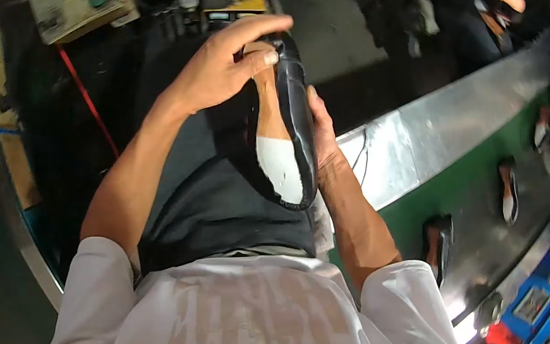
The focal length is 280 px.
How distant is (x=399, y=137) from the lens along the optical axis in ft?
2.31

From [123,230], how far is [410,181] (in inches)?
28.05

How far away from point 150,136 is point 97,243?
6.27 inches

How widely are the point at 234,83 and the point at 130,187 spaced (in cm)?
17.8

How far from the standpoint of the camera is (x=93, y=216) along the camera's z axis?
12.18 inches

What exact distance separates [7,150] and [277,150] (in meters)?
0.79

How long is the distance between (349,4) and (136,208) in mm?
1517

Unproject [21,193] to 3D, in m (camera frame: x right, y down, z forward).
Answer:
(-0.715, 0.075, 0.549)

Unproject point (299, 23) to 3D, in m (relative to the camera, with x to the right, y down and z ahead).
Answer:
(0.139, -0.775, 1.315)

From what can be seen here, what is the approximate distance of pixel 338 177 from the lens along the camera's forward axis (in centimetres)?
45.4

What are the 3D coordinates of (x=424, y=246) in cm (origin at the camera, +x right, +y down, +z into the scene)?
(49.6, 24.9, 80.5)

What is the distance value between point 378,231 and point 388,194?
0.34 m

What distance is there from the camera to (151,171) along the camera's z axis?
0.33m

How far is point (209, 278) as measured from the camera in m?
0.37

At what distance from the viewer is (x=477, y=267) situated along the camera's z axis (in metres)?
0.97

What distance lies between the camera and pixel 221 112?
49.3 centimetres

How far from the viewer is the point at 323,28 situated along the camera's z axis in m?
1.32

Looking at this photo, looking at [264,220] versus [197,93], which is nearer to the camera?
[197,93]

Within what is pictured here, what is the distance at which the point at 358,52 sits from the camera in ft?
4.51
